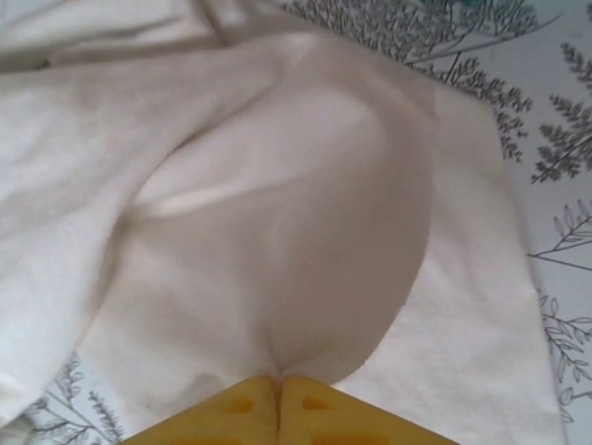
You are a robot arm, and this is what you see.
depth of point (x=9, y=104)
A rough figure will do. Reply in plain English.
Answer: 192mm, roughly.
Straight-line distance, point (x=173, y=54) to point (x=463, y=109)? A rough figure will do. Reply in plain English.
Answer: Estimated: 119mm.
What depth would a depth sensor at the camera report for point (x=111, y=280)? A rough figure will do. Reply in plain English.
Answer: It's roughly 201mm from the lens.
How far back from the lens is point (x=463, y=109)? A rough figure will do. Reply in plain English.
Answer: Approximately 198mm.
Any idea how far point (x=9, y=104) is from point (x=71, y=423)? A rough figure will do. Reply in plain English.
Answer: Approximately 131mm.
What's the range from the camera to point (x=173, y=54)? A rough figure will do. Reply in plain English.
Answer: Estimated at 209mm.
Tell me how far into the scene point (x=256, y=114) sits, measured from the camera. A rough figure will do. Reply in plain English.
Answer: I'd say 199mm.
Roughly how far is point (x=111, y=280) from point (x=162, y=262) in the actual scene? A rough figure will do. Reply in plain English.
Answer: It's about 24mm.
